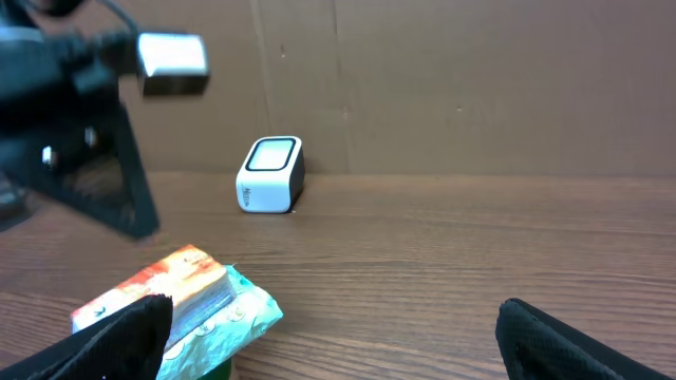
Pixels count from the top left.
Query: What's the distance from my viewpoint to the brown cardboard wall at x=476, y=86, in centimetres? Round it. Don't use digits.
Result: Fifty-three centimetres.
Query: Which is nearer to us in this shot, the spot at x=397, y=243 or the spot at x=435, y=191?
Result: The spot at x=397, y=243.
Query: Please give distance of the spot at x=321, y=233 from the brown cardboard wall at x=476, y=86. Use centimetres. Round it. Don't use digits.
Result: Thirty-three centimetres.
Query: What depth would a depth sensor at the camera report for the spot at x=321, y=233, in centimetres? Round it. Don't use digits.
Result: Forty-seven centimetres.
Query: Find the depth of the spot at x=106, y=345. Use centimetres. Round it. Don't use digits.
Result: Seven centimetres.
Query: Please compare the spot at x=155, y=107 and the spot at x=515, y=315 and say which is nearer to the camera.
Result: The spot at x=515, y=315.
